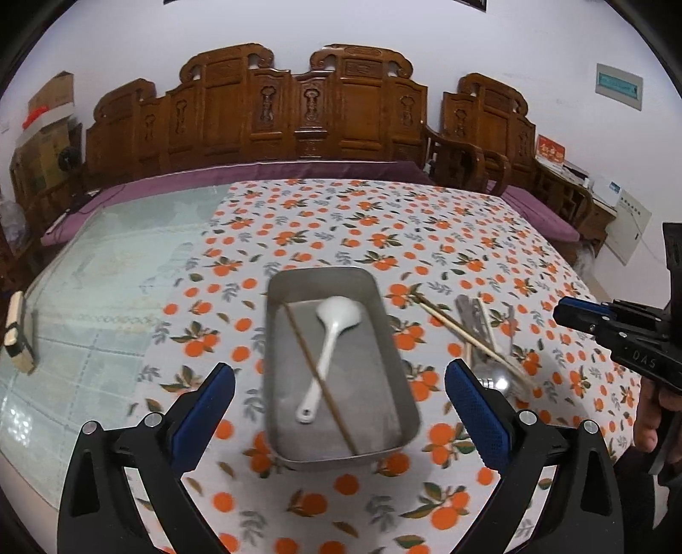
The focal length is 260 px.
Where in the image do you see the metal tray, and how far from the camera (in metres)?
(362,383), 0.259 metres

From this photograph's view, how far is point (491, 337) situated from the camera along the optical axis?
0.295m

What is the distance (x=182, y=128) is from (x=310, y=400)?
4.861 feet

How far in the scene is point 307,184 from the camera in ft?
2.093

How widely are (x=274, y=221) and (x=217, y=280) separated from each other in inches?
7.19

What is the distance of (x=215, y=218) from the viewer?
49.1 cm

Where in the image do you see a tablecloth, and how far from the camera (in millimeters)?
(341, 222), 499 millimeters

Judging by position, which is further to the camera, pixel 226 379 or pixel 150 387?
pixel 150 387

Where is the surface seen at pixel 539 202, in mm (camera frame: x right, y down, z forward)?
(1137, -501, 1116)

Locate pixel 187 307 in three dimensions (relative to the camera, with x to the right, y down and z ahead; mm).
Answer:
(-209, 24, 315)

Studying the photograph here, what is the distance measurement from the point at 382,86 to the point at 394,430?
4.668 ft

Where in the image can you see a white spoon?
(330, 341)

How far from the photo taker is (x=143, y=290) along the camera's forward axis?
13.29 inches

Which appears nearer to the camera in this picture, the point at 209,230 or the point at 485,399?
the point at 485,399

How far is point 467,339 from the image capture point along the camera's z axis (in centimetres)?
29.9

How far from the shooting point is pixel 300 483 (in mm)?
181

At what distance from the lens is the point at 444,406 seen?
242mm

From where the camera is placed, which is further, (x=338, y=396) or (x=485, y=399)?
(x=338, y=396)

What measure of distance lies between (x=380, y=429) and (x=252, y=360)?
153mm

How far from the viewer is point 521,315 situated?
0.343 meters

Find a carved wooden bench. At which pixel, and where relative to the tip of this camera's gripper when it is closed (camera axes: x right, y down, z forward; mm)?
(256,111), offset (-420, -924, 905)

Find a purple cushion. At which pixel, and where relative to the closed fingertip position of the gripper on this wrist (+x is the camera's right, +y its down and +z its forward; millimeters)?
(213, 179), offset (-551, -514, 842)
